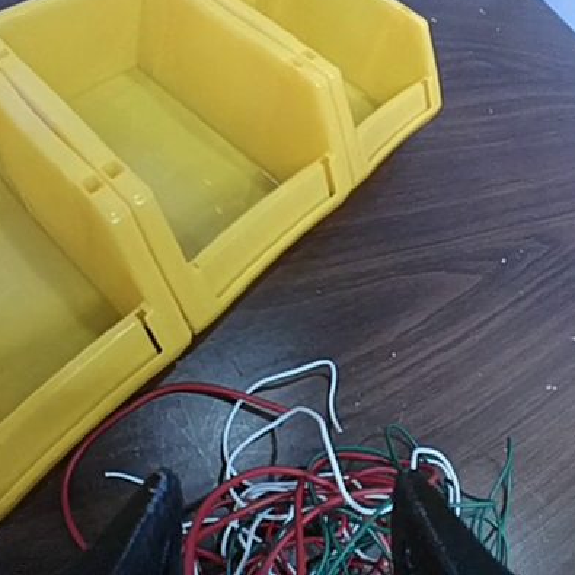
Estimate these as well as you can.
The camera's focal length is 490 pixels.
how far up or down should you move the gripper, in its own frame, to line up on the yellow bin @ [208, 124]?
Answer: up 3.0 centimetres
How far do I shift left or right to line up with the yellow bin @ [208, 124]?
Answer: left 4.9 centimetres
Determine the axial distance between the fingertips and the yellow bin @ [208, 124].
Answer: around 23.6 centimetres
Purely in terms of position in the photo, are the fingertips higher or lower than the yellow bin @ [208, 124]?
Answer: lower
